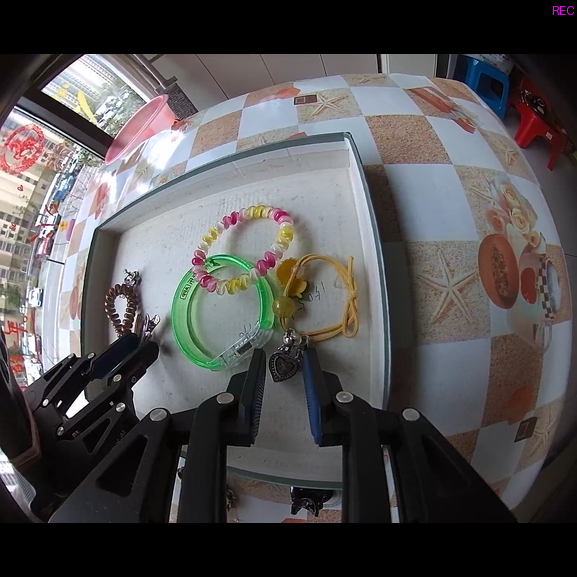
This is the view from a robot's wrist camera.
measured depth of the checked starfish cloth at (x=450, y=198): 113 mm
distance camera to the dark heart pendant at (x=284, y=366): 126 mm
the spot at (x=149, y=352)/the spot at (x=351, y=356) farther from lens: the spot at (x=149, y=352)
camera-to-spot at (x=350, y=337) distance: 116 mm
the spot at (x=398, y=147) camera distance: 129 mm
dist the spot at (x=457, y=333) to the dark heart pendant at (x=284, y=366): 112 mm
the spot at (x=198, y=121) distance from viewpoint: 213 mm
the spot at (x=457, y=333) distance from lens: 106 mm
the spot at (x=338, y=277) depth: 131 mm
